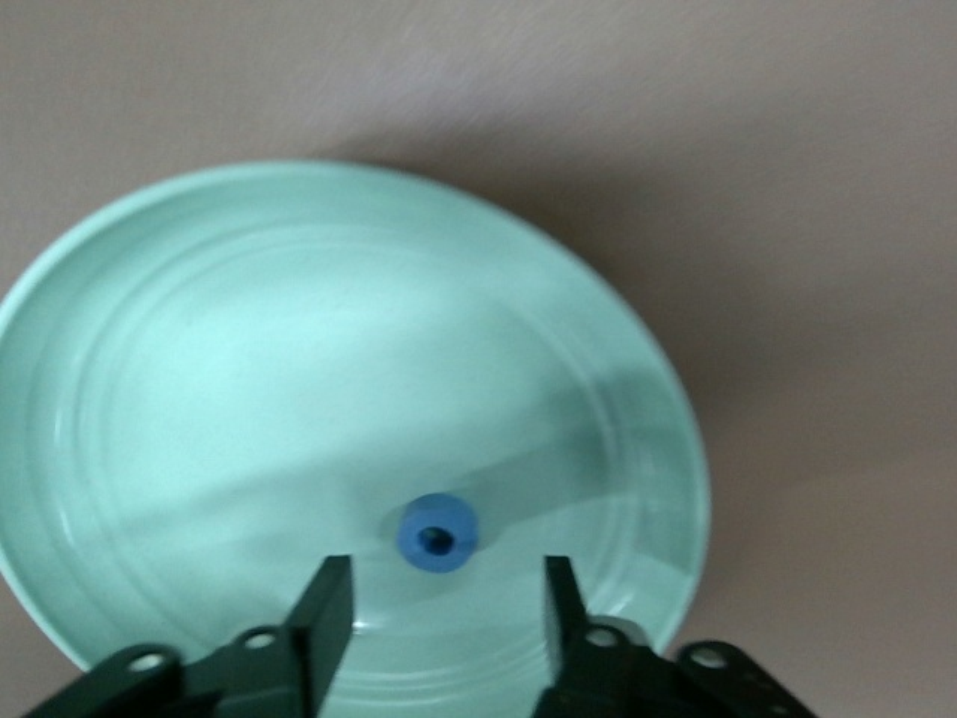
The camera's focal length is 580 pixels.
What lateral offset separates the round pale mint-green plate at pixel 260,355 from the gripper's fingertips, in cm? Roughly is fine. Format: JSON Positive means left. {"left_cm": 5}
